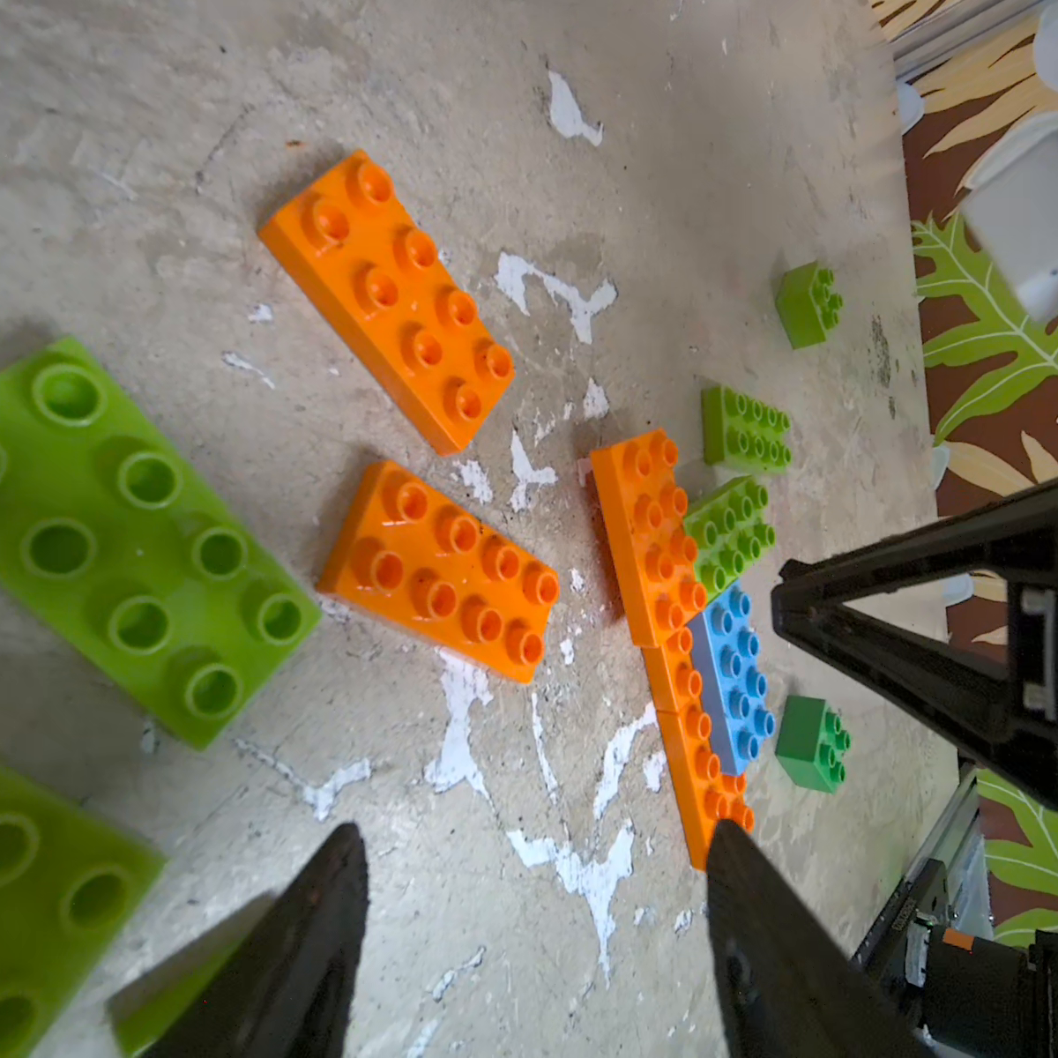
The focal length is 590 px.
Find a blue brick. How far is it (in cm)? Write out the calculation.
Position in the image: (724, 641)
Opposite edges: (715, 599), (750, 763)
Size in the image = sqrt((750 - 715)^2 + (763 - 599)^2) = 168 px
True size: about 6.0 cm
Depth = focal length * true size / size in the image = 590 * 6.0 / 168 = 21.1 cm
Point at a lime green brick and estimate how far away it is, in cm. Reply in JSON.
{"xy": [36, 468], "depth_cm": 9.1}
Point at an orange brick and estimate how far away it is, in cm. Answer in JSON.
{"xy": [348, 244], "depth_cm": 13.4}
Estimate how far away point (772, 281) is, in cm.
33.5
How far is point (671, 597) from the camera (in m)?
0.202
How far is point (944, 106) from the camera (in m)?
0.654
